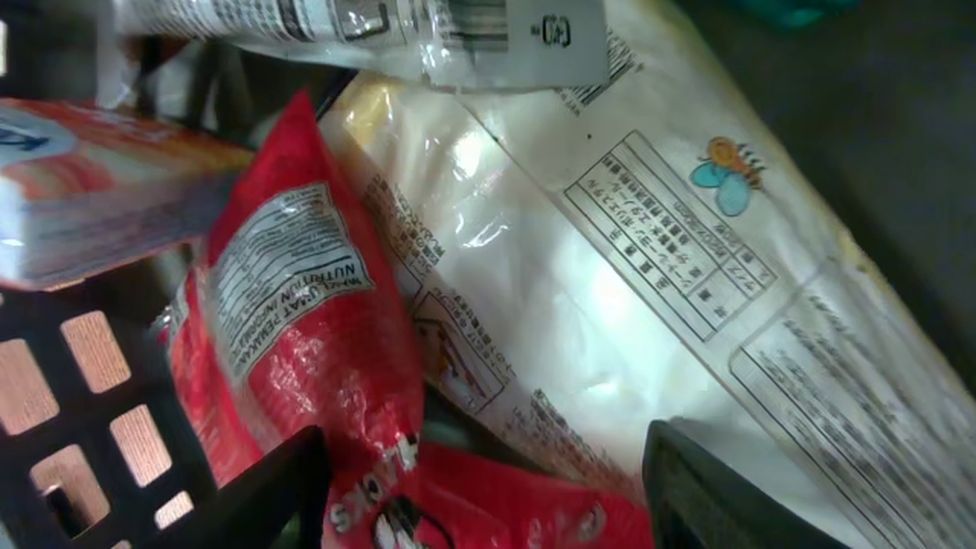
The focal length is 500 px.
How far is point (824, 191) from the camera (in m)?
0.13
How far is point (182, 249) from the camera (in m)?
0.17
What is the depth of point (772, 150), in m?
0.10
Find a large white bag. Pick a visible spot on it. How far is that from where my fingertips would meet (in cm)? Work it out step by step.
Where the fingertips would meet: at (484, 450), depth ≈ 9.5 cm
Large white bag: at (612, 275), depth ≈ 10.2 cm
Ahead = object depth - fingertip depth = 10.2 - 9.5 = 0.7 cm
Right of the fingertips ≈ 2.6 cm
Down from the fingertips ≈ -3.4 cm
Total distance = sqrt(ahead^2 + right^2 + down^2) = sqrt(0.7^2 + 2.6^2 + (-3.4)^2) = 4.3 cm
